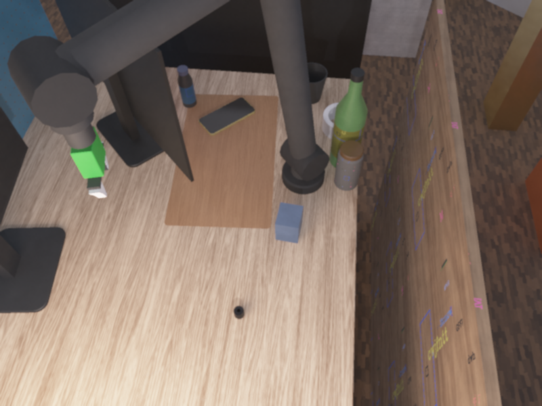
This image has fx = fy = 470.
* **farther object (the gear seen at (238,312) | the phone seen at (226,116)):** The phone
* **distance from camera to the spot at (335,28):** 1.5 m
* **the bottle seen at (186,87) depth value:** 1.3 m
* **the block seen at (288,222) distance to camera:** 1.1 m
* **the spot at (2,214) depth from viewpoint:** 1.0 m
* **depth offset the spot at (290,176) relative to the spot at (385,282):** -0.4 m
